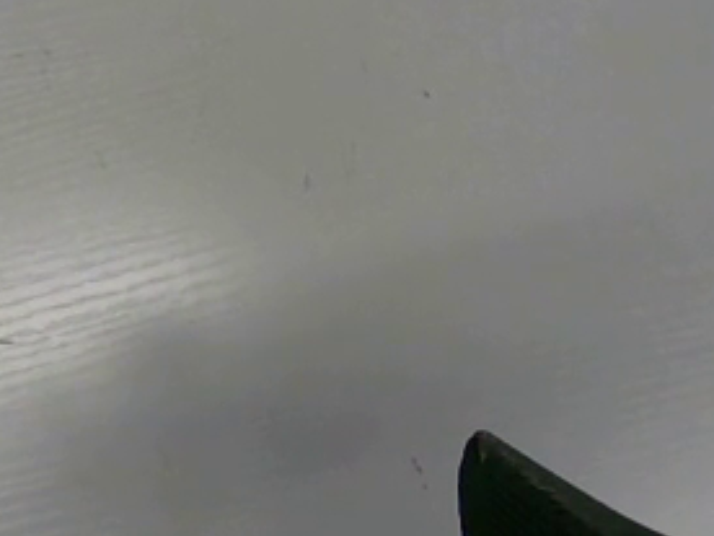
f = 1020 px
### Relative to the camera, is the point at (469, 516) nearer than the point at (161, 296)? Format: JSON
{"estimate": true}

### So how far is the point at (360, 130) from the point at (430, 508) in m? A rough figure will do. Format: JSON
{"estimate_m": 0.13}

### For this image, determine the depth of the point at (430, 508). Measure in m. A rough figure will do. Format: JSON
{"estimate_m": 0.34}

